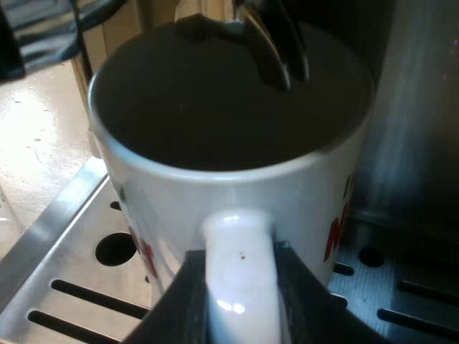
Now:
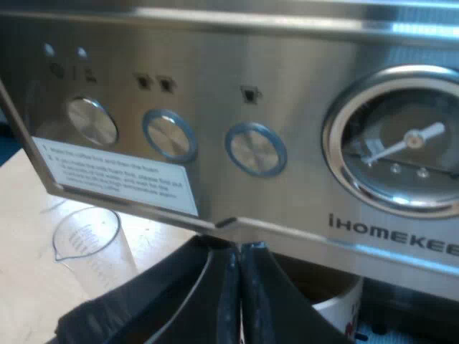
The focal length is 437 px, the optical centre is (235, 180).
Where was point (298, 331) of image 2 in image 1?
on the gripper
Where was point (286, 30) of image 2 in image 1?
out of view
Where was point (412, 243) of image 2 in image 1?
out of view
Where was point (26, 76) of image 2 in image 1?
out of view
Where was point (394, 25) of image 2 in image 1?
out of view
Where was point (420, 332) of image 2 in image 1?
[436, 263]
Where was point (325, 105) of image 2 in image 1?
out of view
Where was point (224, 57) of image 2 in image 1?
out of view
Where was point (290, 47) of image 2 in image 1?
out of view
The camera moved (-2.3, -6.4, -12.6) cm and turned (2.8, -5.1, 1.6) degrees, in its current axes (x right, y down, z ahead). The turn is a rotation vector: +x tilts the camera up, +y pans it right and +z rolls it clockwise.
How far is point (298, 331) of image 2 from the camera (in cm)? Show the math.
Same point in image 1: it moves with the camera, so can't triangulate
Depth ≈ 7.4 cm
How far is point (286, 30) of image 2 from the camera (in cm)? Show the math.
Same point in image 1: out of view, so can't triangulate
Depth ≈ 10.6 cm
